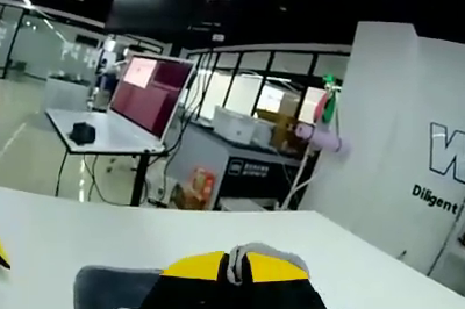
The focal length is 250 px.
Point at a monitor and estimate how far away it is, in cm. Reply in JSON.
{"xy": [154, 80], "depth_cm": 69.7}
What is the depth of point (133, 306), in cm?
24.3
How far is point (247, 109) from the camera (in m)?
4.80
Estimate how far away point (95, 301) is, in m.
0.22
